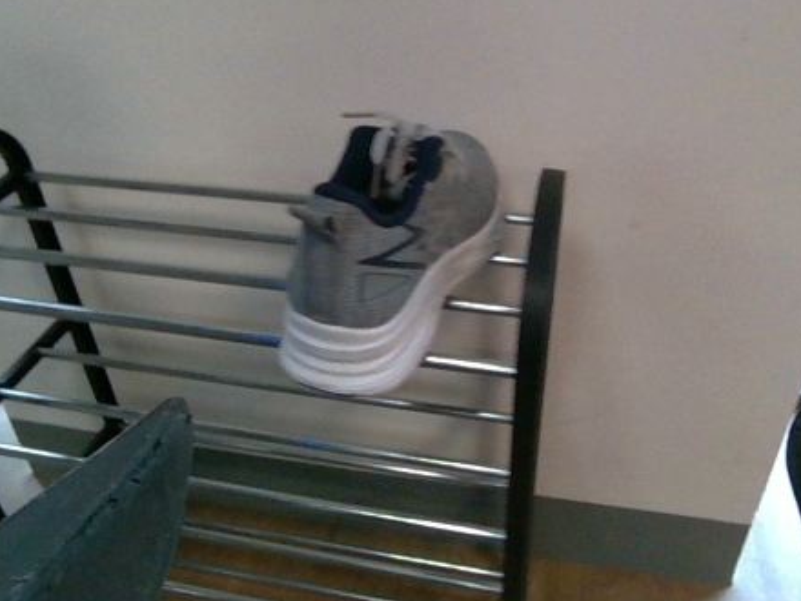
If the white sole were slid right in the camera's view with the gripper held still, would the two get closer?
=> Yes.
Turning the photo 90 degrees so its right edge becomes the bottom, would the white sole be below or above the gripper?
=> Above.
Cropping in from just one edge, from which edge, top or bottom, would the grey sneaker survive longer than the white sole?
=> Bottom.
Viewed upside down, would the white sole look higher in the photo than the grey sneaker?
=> Yes.
